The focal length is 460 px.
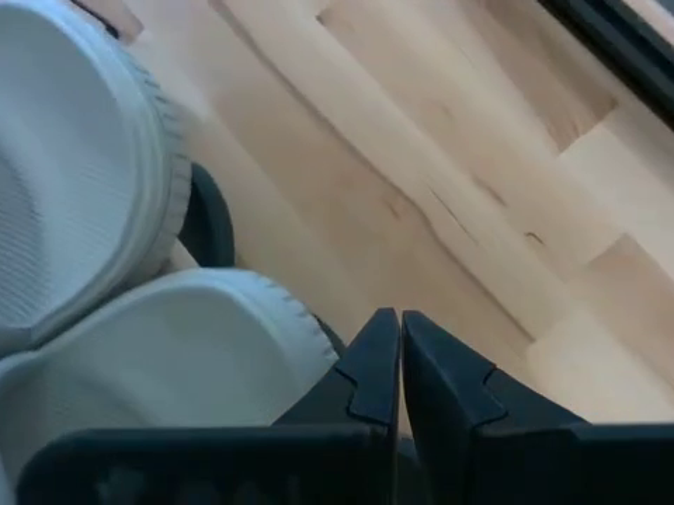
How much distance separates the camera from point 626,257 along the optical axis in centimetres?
23.4

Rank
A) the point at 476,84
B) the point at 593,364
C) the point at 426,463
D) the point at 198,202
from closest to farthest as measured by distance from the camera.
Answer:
1. the point at 426,463
2. the point at 593,364
3. the point at 476,84
4. the point at 198,202

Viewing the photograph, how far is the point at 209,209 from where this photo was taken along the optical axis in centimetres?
29.1

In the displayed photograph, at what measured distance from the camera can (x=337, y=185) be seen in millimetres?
279

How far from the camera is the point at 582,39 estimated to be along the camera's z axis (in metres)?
0.25

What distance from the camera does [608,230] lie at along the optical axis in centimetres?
23.7

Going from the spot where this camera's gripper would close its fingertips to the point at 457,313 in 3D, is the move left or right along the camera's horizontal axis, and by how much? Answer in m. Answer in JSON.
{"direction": "right", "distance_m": 0.051}

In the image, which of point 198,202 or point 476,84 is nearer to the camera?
point 476,84

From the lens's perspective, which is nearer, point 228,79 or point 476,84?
point 476,84

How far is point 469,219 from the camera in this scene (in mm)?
257

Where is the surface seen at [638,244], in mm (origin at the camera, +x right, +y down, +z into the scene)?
(161, -4, 233)

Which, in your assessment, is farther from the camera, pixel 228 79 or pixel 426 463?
pixel 228 79

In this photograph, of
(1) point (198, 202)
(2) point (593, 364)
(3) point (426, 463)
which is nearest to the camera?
(3) point (426, 463)

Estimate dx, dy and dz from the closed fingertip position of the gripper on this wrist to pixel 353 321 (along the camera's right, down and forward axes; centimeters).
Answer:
(-0.8, 2.3, 16.4)

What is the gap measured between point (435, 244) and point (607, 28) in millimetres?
150

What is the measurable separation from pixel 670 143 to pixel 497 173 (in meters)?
0.09

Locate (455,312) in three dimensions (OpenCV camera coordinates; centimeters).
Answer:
(6.8, 3.4, 25.7)

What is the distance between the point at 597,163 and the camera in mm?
240

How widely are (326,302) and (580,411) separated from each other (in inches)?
6.05

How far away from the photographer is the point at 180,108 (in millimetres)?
312

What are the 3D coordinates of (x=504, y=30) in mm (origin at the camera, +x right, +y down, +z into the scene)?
(98, -130, 258)

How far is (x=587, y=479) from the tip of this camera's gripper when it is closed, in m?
0.07

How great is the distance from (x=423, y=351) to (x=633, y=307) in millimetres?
207

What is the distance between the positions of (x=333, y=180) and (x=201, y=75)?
11.9 cm

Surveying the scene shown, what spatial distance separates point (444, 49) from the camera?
26.7 cm

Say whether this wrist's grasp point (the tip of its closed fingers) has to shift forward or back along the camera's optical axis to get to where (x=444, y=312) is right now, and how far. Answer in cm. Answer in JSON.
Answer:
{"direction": "forward", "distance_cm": 15.0}

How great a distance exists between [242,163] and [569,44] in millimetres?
207
